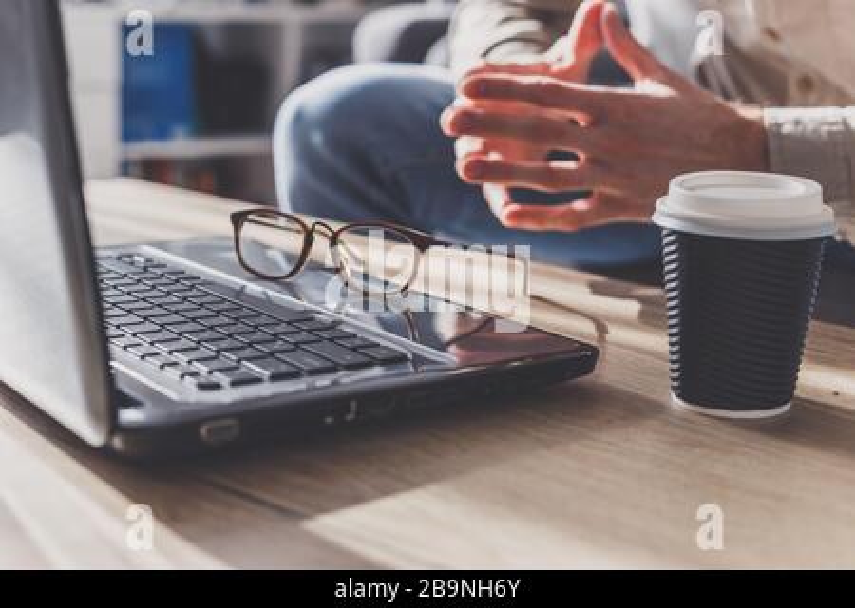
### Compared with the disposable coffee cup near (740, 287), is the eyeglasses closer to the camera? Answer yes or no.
no

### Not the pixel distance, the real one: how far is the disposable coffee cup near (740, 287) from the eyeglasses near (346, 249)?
29.2 cm

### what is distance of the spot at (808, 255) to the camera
86.7 cm

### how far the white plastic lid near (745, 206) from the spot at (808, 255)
4.4 cm

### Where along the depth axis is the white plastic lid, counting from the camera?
85.0 cm

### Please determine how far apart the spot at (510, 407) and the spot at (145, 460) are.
20.4 cm

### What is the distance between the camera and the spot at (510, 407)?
89.4 cm

